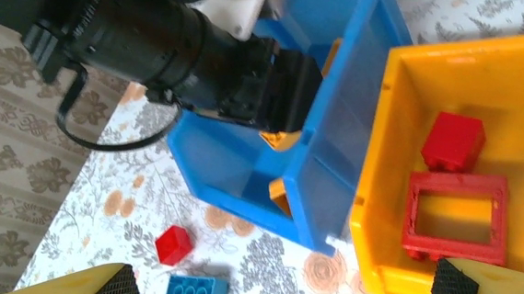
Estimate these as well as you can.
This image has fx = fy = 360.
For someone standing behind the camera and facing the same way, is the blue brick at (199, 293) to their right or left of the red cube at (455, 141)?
left
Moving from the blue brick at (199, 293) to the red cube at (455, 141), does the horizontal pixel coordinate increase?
yes
